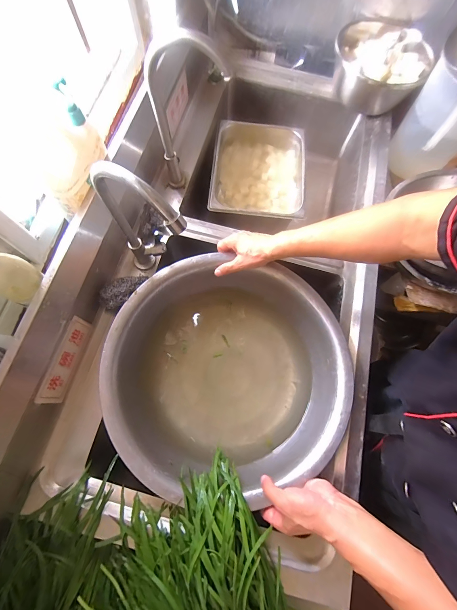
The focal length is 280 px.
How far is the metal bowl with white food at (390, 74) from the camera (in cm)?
76.5
